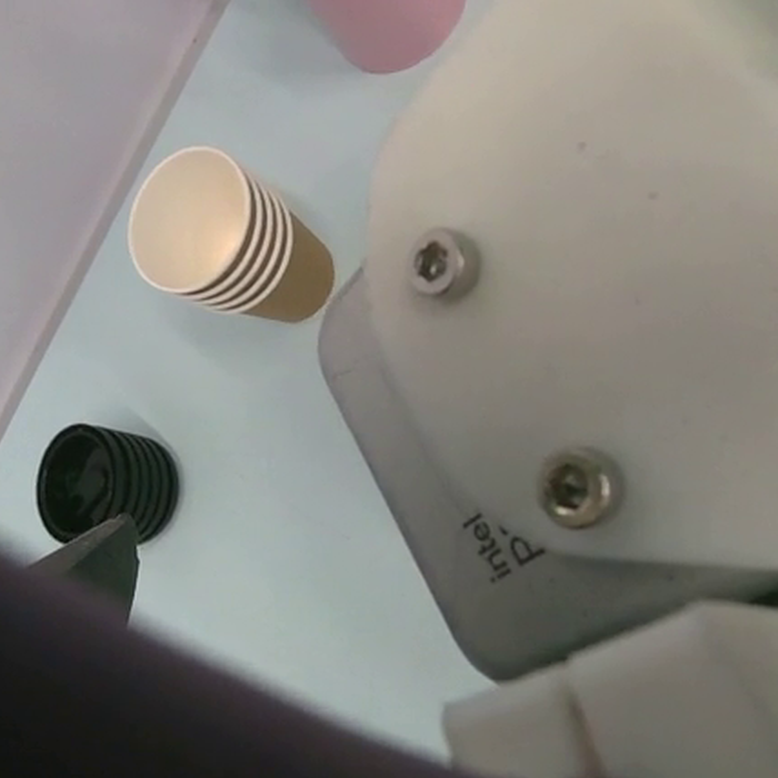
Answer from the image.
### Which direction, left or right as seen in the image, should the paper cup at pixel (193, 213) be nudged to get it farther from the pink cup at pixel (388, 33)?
left

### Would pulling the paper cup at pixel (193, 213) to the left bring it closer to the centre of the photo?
no

